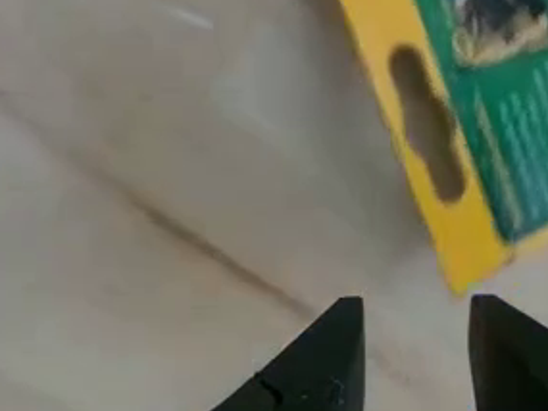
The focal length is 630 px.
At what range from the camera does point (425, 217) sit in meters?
0.126

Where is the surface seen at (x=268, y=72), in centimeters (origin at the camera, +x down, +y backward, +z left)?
(-2.7, -12.8, 0.1)

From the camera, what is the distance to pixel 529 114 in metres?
0.127

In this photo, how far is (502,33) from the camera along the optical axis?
0.123 metres

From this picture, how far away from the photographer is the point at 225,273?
13.4 cm

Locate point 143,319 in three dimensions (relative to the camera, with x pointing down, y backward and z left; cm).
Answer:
(2.3, -13.2, 2.6)

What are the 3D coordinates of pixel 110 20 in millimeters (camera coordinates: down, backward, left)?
(-34, -121, 29)

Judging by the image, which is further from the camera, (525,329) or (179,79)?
(179,79)

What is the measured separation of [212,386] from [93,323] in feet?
0.092

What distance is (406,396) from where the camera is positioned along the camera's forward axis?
0.147 metres

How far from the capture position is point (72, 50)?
12.1 cm

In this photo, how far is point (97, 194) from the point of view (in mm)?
126

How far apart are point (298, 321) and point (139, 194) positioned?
0.043 metres

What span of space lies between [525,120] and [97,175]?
0.284 feet

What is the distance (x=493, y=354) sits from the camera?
0.285 ft

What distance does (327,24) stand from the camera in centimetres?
12.9

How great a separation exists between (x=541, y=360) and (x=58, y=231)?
0.091m

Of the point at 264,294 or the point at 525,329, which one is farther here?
the point at 264,294

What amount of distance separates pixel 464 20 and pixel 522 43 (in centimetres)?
1.4

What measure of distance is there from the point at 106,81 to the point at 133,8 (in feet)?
0.047
